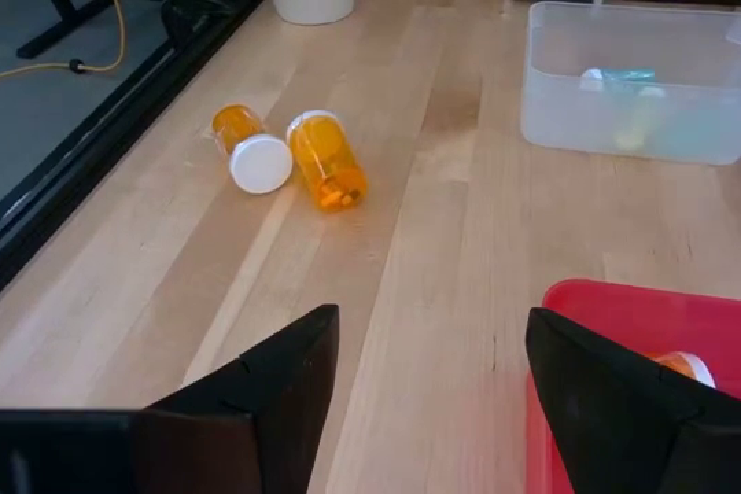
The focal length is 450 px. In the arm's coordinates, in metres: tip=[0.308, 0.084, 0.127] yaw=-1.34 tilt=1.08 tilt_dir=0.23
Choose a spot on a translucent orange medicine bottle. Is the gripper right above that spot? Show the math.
Translucent orange medicine bottle: pixel (325, 159)
Where the gripper would land: (421, 485)
Error right in the picture ≈ -0.060 m
Error up in the picture ≈ 0.200 m
Picture right, in the arm's axes = (cos(yaw), sin(yaw)) = (cos(-1.34), sin(-1.34)) = (0.229, -0.973)
Picture up, in the arm's axes = (-sin(yaw), cos(yaw)) = (0.973, 0.229)
Move = error right × picture right + error up × picture up = -0.060 × (0.229, -0.973) + 0.200 × (0.973, 0.229) = (0.181, 0.104) m
New position = tip + move = (0.308, 0.084) + (0.181, 0.104) = (0.489, 0.188) m
Length of the move = √(0.181² + 0.104²) = 0.209 m
Lined up (within 0.02 m)? 0.209 ≥ 0.02, so no
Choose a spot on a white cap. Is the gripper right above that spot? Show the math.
White cap: pixel (261, 159)
Where the gripper would land: (421, 485)
Error right in the picture ≈ -0.107 m
Error up in the picture ≈ 0.204 m
Picture right, in the arm's axes = (cos(yaw), sin(yaw)) = (cos(-1.34), sin(-1.34)) = (0.229, -0.973)
Picture up, in the arm's axes = (-sin(yaw), cos(yaw)) = (0.973, 0.229)
Move = error right × picture right + error up × picture up = -0.107 × (0.229, -0.973) + 0.204 × (0.973, 0.229) = (0.174, 0.151) m
New position = tip + move = (0.308, 0.084) + (0.174, 0.151) = (0.482, 0.235) m
Length of the move = √(0.174² + 0.151²) = 0.230 m
Lined up (within 0.02 m)? 0.230 ≥ 0.02, so no
